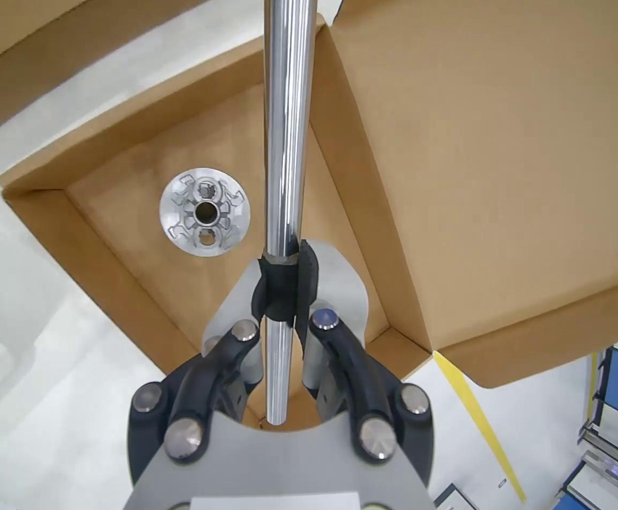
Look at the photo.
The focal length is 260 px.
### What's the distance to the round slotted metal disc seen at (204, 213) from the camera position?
Around 0.170 m.

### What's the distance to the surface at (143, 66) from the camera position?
Around 0.169 m.

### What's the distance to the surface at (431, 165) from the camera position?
Around 0.193 m.

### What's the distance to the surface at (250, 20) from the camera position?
Around 0.185 m.

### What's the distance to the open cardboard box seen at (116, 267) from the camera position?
Around 0.195 m.

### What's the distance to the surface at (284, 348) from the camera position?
Around 0.132 m.

